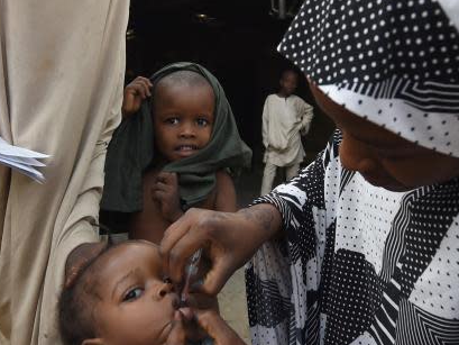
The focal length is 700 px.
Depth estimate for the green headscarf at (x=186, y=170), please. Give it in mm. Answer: around 1358mm
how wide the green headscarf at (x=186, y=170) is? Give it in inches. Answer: around 11.0in
